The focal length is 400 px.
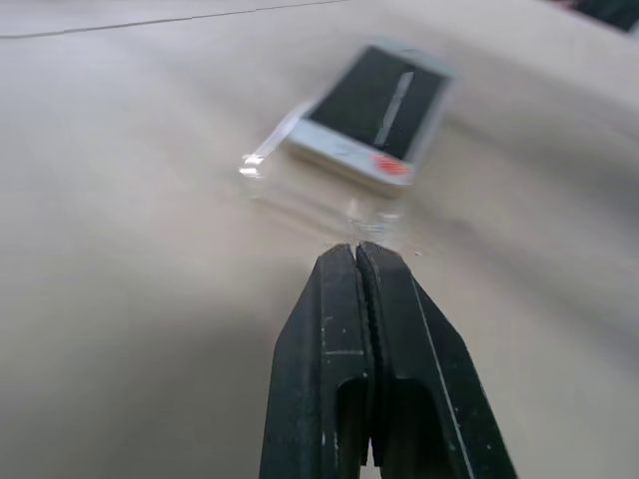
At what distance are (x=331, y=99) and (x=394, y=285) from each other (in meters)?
0.12

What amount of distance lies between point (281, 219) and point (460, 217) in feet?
0.23

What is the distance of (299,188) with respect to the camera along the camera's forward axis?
13.6 cm

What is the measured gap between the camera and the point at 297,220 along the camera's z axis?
12.7cm

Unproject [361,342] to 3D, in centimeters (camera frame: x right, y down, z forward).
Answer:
(0.7, 1.6, 6.2)

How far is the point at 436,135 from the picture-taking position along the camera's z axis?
178 millimetres

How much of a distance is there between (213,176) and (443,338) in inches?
3.68

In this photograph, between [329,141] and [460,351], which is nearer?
[460,351]

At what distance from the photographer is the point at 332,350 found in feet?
0.20

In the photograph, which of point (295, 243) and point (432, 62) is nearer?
point (295, 243)

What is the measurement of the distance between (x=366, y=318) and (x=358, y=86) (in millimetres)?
148

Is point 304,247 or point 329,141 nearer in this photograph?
point 304,247

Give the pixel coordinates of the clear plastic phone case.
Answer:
(300, 185)

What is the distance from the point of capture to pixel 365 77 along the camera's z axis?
19.4 centimetres

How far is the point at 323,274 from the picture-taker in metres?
0.07

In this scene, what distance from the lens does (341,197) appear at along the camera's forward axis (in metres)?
0.14

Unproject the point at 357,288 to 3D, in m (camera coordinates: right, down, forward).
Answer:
(0.007, 0.009, 0.072)

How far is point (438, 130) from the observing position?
0.591 feet
